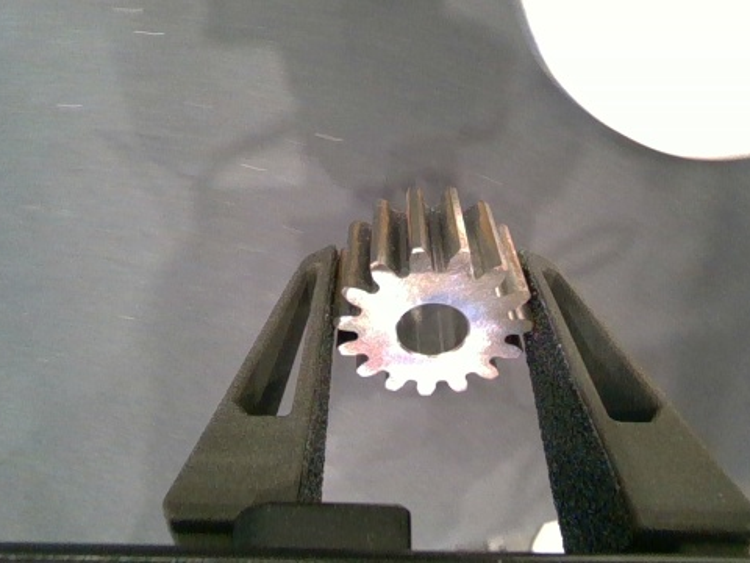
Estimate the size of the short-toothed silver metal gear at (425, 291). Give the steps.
Physical span ≈ 3.7 cm
Endpoints: (341, 295), (527, 288)
Apparent span = √((527 - 341)² + (295 - 288)²) = 186 px
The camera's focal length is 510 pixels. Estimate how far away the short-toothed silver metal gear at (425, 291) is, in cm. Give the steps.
Distance = focal length · physical span / apparent span = 510 · 3.7 / 186 = 10.1 cm
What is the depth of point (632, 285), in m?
0.190
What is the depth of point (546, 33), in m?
0.135
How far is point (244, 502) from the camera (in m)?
0.064
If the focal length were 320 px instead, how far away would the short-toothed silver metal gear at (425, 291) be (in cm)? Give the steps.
Distance = focal length · physical span / apparent span = 320 · 3.7 / 186 = 6.4 cm
